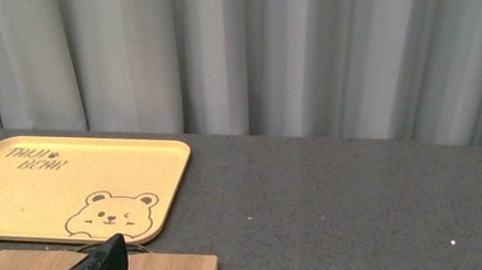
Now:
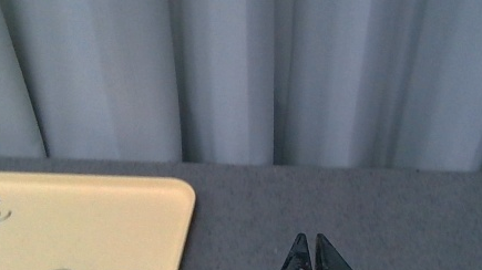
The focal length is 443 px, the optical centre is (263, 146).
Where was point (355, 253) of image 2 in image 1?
[294, 185]
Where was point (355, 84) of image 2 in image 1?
[301, 76]
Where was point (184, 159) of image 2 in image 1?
[185, 132]
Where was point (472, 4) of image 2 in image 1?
[377, 20]
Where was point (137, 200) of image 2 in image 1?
[151, 155]
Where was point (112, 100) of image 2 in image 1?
[135, 87]
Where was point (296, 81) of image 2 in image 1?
[263, 75]
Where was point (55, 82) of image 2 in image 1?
[96, 75]
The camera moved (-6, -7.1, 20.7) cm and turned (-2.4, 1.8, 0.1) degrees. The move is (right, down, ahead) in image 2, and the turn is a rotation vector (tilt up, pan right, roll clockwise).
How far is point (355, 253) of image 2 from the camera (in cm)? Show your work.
In image 1: (294, 185)
Lens distortion: small
Corrected for the turn = (294, 185) rotated by (2.4, -1.8, -0.1) degrees = (280, 166)
Shift in y = 166 - 253 = -87 px
Pixels from centre = 166 - 146 = 20 px
Depth = (focal length × move down - pixels from centre × move ahead) / shift = (443 × (-7.1) - 20 × 20.7) / (-87) = (-3145.3 - 414) / (-87) = -3559.3 / (-87) = 40.9 cm
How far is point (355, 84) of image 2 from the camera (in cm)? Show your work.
In image 1: (301, 76)
Lens distortion: small
Corrected for the turn = (301, 76) rotated by (2.4, -1.8, -0.1) degrees = (287, 57)
Shift in x = 287 - 355 = -68 px
Pixels from centre = 287 - 263 = 24 px
Depth = (focal length × move right - pixels from centre × move ahead) / shift = (443 × (-6) - 24 × 20.7) / (-68) = (-2658 - 496.8) / (-68) = -3154.8 / (-68) = 46.4 cm
